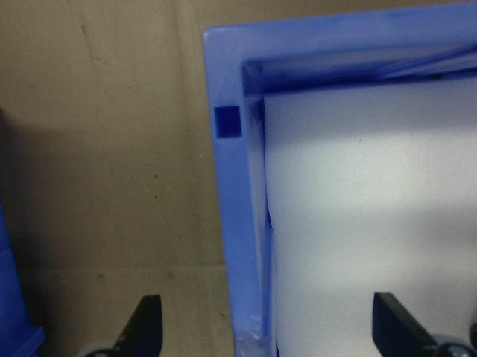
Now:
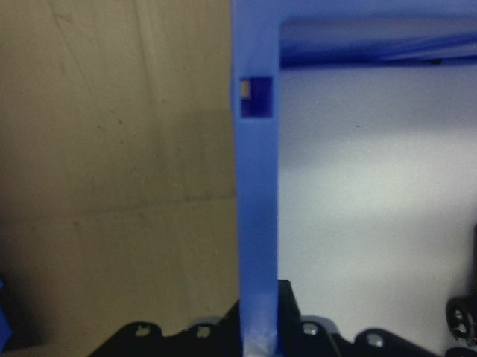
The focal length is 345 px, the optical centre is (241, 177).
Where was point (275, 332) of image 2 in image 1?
on the gripper
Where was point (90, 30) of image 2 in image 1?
[129, 75]
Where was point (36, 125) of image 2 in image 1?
[65, 171]
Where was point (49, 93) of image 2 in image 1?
[81, 139]
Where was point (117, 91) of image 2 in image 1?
[154, 143]
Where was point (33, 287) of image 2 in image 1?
[53, 335]
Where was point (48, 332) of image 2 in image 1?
out of view
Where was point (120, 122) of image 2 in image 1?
[155, 175]
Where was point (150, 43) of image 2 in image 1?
[195, 93]
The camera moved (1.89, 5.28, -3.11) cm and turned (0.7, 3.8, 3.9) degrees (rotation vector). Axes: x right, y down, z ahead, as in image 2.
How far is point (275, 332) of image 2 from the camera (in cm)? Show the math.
Match in image 1: it moves with the camera, so can't triangulate
Depth by eye ~ 11.6 cm
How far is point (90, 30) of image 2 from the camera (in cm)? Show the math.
Match in image 1: (129, 75)
Lens distortion: small
Corrected for the turn = (129, 75) rotated by (-0.7, -3.8, -3.9) degrees = (97, 86)
Parallax in y = 86 - 30 = 56 px
Pixels from centre = 86 - 177 = -91 px
Depth = (focal length * move down - pixels from centre * move ahead) / parallax = (345 * 5.28 - (-91) * (-3.11)) / 56 = (1821.6 - 283.01) / 56 = 1538.59 / 56 = 27.5 cm
